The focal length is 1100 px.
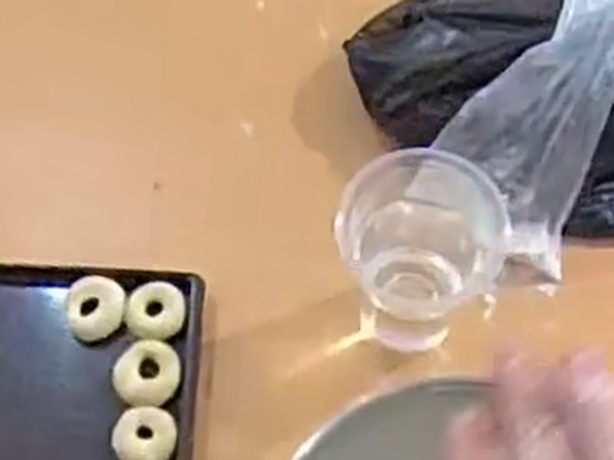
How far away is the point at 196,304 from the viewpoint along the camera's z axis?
2.247ft

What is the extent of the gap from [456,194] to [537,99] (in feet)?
0.296

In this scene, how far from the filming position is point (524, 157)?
660mm

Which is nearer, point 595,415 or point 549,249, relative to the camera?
point 595,415

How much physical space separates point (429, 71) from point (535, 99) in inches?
3.68

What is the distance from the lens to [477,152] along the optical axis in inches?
26.21

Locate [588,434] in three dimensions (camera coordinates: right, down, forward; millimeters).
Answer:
(71, 51, 273)

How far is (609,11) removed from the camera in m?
0.603

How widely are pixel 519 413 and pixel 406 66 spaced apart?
46.0cm

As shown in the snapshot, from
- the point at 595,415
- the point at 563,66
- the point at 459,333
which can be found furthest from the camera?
the point at 459,333

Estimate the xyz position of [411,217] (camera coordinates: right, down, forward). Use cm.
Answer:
(5.6, -0.7, 58.6)

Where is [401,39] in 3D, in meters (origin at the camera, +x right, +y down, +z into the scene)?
(0.062, -0.126, 0.719)

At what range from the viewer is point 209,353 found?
67.5cm

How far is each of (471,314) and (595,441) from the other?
0.414 metres

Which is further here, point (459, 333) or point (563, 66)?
point (459, 333)

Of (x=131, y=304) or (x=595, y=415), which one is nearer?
(x=595, y=415)

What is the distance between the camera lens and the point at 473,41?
0.709m

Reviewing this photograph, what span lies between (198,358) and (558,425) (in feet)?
1.371

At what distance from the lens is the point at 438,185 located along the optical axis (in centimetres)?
69.9

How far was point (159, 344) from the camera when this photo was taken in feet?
2.206

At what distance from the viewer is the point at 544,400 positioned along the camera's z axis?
279 millimetres

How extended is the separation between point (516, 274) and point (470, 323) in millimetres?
44

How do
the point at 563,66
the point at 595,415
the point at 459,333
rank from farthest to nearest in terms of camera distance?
the point at 459,333, the point at 563,66, the point at 595,415
